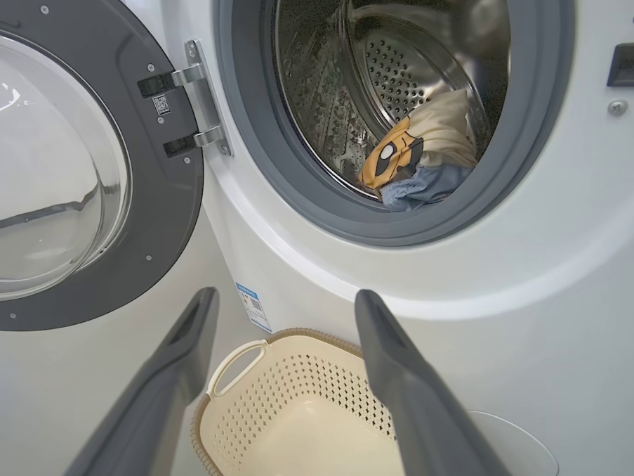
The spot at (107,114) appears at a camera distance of three hundred fifty-three millimetres.
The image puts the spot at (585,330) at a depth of two hundred fifty millimetres.
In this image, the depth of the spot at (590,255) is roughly two hundred thirty millimetres.
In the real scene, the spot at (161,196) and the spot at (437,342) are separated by three hundred fifty-seven millimetres, point to point.
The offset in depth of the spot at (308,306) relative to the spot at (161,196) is sixty-nine millimetres.
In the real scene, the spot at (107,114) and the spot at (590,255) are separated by four hundred forty-seven millimetres, point to point.
